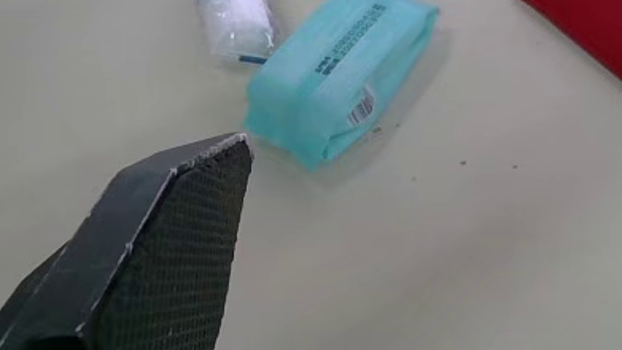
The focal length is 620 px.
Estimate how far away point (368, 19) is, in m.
0.272
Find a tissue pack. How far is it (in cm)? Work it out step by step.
Pixel: (341, 69)
Opposite edges: (296, 31), (388, 107)
Apparent size = √((388 − 296)² + (107 − 31)²) = 119 px
Physical size ≈ 5.0 cm
Depth = focal length × physical size ÷ apparent size = 620 × 5.0 ÷ 119 = 26.1 cm
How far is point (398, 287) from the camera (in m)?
0.215
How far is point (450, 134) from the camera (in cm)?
26.3
